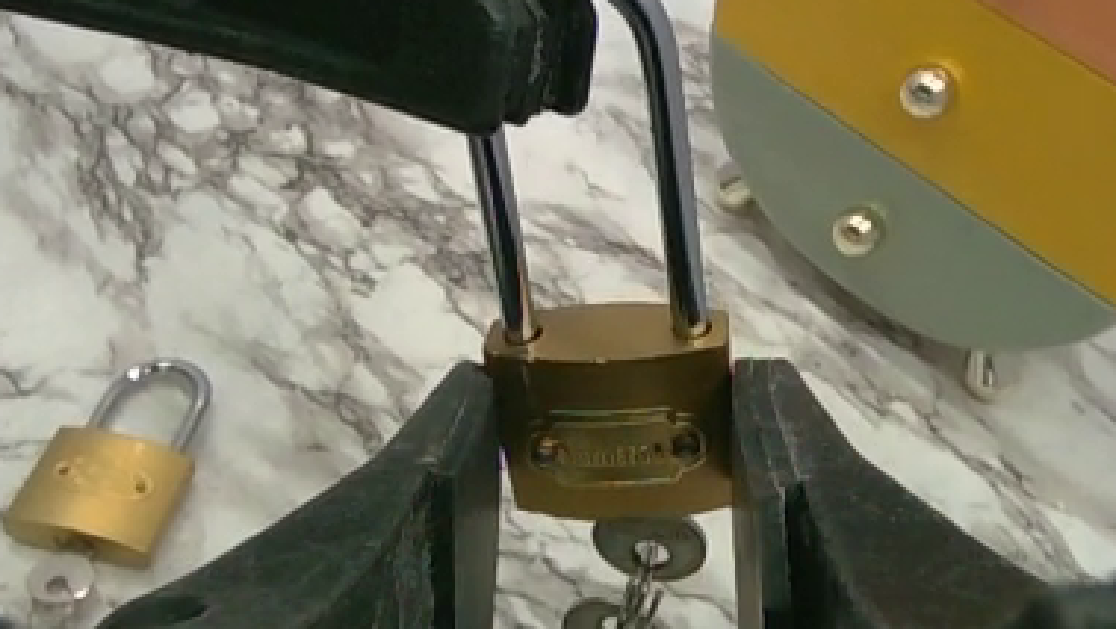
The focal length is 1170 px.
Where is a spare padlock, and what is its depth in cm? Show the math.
Location: (110, 479)
Edge pixels: (63, 428), (185, 499)
Span in the image = √((185 − 63)² + (499 − 428)²) = 141 px
True span ≈ 5.0 cm
Distance = focal length × true span / span in the image = 1170 × 5.0 / 141 = 41.5 cm
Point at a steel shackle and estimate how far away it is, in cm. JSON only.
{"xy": [665, 110], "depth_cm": 13.1}
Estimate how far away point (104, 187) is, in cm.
50.2
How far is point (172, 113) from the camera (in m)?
0.544
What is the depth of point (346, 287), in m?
0.494
